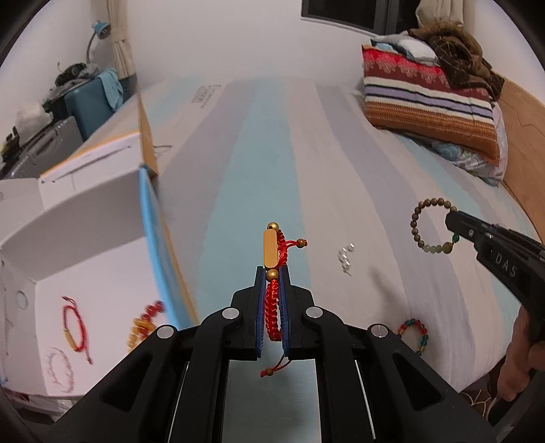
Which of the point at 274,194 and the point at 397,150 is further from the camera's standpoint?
the point at 397,150

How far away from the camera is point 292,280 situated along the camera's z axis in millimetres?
269

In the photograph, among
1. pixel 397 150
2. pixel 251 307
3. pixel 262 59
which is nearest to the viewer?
pixel 251 307

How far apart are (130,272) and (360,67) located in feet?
4.428

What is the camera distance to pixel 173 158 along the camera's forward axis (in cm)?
46.2

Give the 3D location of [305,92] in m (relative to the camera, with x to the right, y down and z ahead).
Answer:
(0.164, -0.628, 0.851)

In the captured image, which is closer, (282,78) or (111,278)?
(111,278)

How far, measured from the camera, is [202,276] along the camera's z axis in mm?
264

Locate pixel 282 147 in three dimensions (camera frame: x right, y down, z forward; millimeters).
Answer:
(28, -197, 515)

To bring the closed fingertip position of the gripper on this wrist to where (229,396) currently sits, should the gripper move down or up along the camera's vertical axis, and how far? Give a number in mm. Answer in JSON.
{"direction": "down", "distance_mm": 156}

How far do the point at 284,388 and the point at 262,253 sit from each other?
184 millimetres

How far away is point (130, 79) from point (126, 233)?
4.050ft

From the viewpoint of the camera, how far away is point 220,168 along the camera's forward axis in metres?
0.432

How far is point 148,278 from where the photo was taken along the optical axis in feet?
0.821

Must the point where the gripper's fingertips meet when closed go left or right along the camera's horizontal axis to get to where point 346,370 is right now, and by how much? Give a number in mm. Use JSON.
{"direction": "right", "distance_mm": 21}

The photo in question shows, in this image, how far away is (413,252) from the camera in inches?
12.06

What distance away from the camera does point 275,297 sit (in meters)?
0.108

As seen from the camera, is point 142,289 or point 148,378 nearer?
point 148,378

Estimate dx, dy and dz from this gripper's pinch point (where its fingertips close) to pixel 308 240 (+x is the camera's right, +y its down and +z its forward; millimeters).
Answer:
(57, -10, 182)

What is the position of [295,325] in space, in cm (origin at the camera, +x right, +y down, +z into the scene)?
(0.9, 3.8, 7.1)

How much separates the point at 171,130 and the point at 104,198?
1.545 feet

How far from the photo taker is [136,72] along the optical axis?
2.621 feet

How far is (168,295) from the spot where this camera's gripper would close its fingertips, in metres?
0.076

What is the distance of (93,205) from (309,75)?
1.177m

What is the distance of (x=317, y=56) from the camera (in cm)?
84.9

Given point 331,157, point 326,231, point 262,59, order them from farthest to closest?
point 262,59
point 331,157
point 326,231

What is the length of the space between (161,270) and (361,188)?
0.404 m
